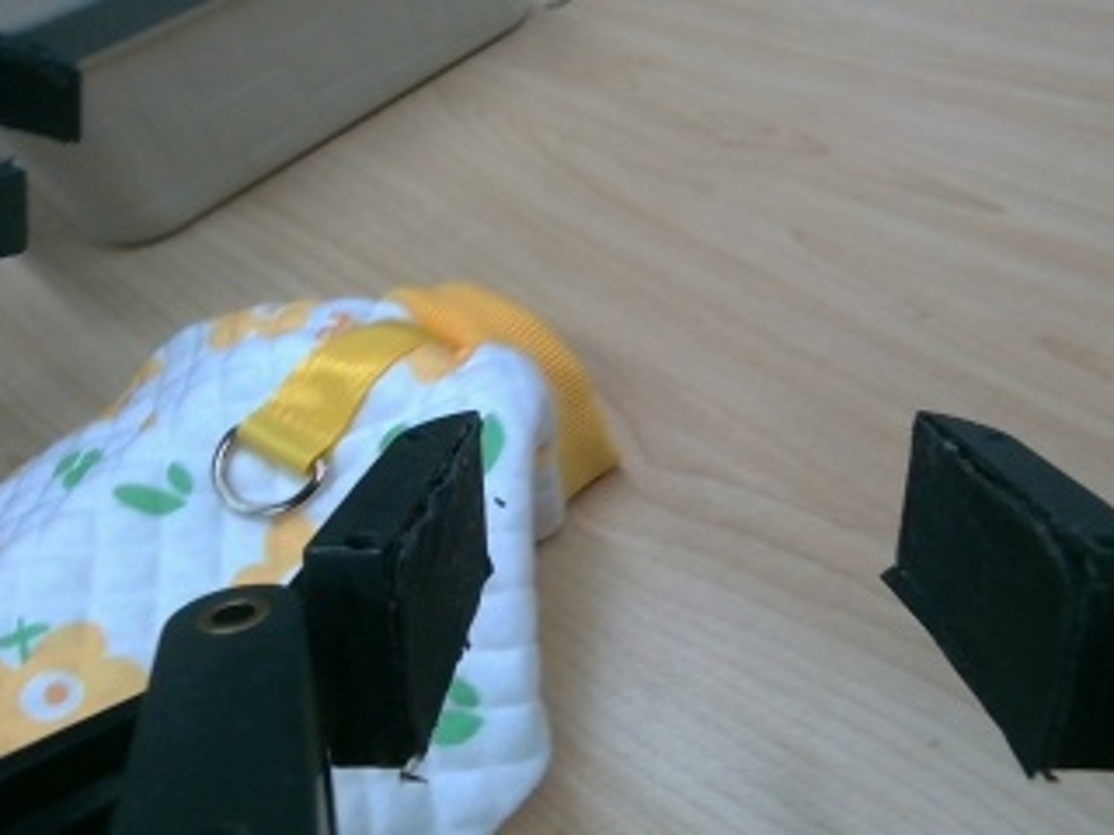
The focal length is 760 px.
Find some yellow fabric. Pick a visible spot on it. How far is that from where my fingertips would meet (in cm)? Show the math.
Where the fingertips would meet: at (688, 461), depth ≈ 11.2 cm
Yellow fabric: at (294, 426), depth ≈ 16.6 cm
Forward = object depth - fingertip depth = 16.6 - 11.2 = 5.4 cm
Right of the fingertips ≈ -8.2 cm
Down from the fingertips ≈ -0.4 cm
Total distance = sqrt(forward^2 + right^2 + down^2) = sqrt(5.4^2 + (-8.2)^2 + (-0.4)^2) = 9.8 cm
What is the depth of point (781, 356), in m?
0.24
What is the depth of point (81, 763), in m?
0.06
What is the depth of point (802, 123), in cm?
31.7
